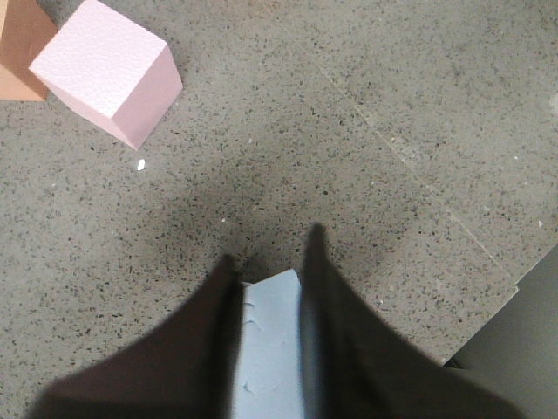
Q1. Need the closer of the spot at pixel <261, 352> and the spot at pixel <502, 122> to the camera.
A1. the spot at pixel <261, 352>

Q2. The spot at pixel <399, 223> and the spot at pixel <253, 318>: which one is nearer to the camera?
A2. the spot at pixel <253, 318>

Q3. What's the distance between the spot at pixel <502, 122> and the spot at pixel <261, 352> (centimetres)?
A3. 26.7cm

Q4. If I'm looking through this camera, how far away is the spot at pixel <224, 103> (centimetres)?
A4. 32.5cm

